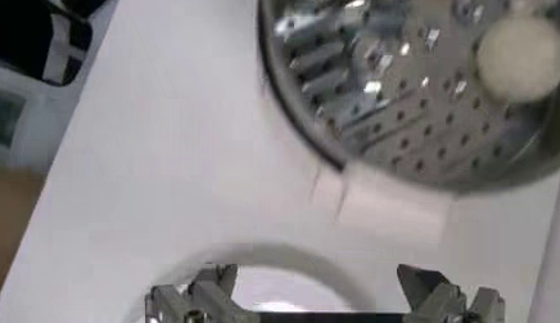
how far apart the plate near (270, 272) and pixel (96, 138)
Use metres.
0.245 m
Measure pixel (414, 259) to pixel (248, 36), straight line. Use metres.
0.332 m
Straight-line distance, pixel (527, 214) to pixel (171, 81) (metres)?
0.464 m
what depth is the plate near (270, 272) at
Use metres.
0.461 m
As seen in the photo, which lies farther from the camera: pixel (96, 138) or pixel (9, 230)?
pixel (9, 230)
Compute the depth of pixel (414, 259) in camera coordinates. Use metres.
0.497 m
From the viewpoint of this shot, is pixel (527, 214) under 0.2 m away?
no
